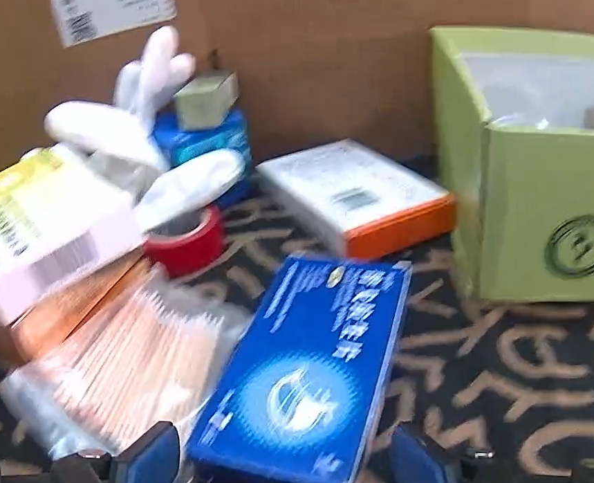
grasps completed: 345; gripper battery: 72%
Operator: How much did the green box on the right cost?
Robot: Can't tell from the photo.
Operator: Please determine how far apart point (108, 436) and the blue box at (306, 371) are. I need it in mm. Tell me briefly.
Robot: I'd say 75 millimetres.
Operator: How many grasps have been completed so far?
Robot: 345 grasps
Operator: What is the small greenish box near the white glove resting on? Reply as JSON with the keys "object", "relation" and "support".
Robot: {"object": "small greenish box", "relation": "on", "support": "blue object"}
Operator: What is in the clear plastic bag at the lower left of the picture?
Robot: It is a bundle of thin wooden sticks that look like cotton swabs.
